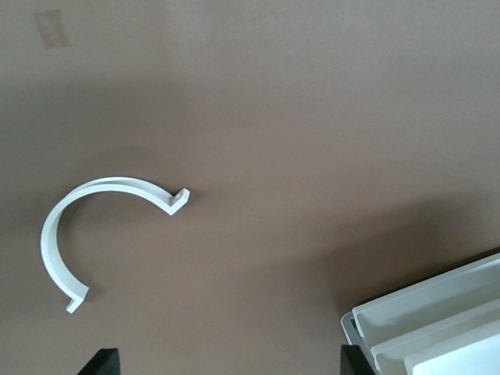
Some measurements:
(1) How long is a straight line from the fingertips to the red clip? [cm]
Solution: Not visible.
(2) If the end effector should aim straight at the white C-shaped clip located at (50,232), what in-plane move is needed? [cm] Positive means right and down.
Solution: -20.9, -2.1
